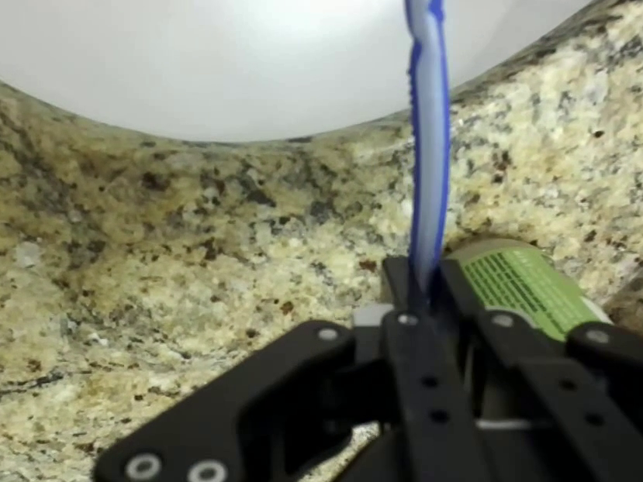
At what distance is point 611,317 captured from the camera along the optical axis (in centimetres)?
28.0

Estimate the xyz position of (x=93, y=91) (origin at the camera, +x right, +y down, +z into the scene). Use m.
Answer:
(-0.082, -0.054, 0.205)

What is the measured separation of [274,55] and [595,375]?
0.501 ft

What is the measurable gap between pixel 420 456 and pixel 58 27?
182mm

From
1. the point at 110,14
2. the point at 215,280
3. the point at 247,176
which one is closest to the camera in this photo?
the point at 110,14

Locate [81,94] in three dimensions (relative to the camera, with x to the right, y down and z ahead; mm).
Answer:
(-87, -53, 204)

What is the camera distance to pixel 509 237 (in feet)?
0.827

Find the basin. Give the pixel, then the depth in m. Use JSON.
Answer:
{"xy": [261, 51], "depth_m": 0.208}

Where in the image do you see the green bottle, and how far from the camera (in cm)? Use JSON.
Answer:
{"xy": [523, 287], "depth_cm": 19.5}

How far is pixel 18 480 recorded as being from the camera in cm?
28.1

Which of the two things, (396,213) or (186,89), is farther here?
(396,213)

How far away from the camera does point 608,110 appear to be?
22.7 centimetres

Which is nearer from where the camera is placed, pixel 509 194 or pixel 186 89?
pixel 186 89

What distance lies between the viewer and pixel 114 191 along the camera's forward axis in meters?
0.210

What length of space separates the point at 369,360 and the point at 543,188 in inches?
6.07

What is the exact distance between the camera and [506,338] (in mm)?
122

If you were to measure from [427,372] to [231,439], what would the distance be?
0.117 ft

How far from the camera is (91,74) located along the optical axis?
20.2 cm

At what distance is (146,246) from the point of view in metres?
0.224
